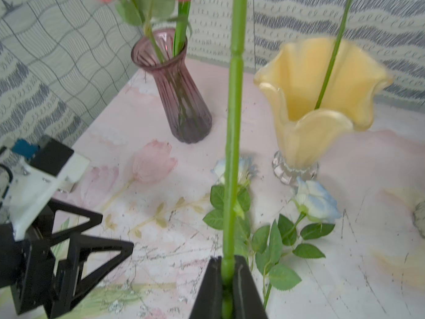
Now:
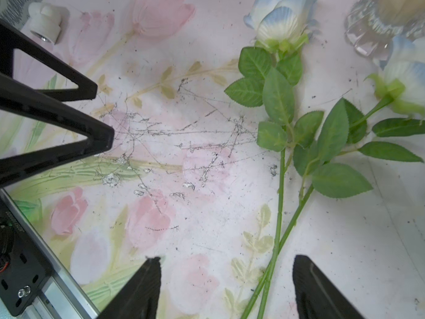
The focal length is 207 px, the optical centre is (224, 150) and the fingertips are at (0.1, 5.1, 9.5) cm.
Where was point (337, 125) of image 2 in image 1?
[275, 238]
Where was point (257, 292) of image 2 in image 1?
out of view
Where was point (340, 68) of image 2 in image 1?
[274, 193]
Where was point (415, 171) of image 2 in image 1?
[332, 259]
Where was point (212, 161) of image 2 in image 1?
[198, 274]
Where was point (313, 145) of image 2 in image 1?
[266, 251]
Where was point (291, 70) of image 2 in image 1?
[243, 201]
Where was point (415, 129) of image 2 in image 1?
[321, 232]
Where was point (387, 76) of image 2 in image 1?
[298, 201]
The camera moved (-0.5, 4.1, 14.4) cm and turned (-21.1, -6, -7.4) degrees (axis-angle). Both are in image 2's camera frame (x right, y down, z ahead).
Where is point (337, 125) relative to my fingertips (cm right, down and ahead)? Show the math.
In image 1: (275, 238)
Lens distortion: small
With the camera's turn undone = (275, 238) rotated by (21.1, 6, 7.4) degrees = (287, 165)
Disparity in x = 287 − 337 = -50 px
Pixels from centre = 287 − 224 = 63 px
Depth = (focal length × move right − pixels from centre × move ahead) ÷ disparity = (207 × (-0.5) − 63 × 14.4) ÷ (-50) = (-103.5 − 907.2) ÷ (-50) = -1010.7 ÷ (-50) = 20.2 cm
Right of the camera ≈ 11.0 cm
Down from the camera ≈ -2.2 cm
Offset = (right, down, depth) − fingertips = (11.0, -2.2, 20.2) − (0.1, 5.1, 9.5) = (10.9, -7.3, 10.7) cm
Is that point where the fingertips would close? no
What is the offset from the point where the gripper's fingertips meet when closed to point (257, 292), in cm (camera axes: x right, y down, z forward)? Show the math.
In image 1: out of view, so can't triangulate
Estimated depth ≈ 22.6 cm
Right of the camera ≈ 3.6 cm
Down from the camera ≈ 14.5 cm
Offset = (right, down, depth) − fingertips = (3.6, 14.5, 22.6) − (0.1, 5.1, 9.5) = (3.5, 9.4, 13.1) cm
Is that point where the fingertips would close? no
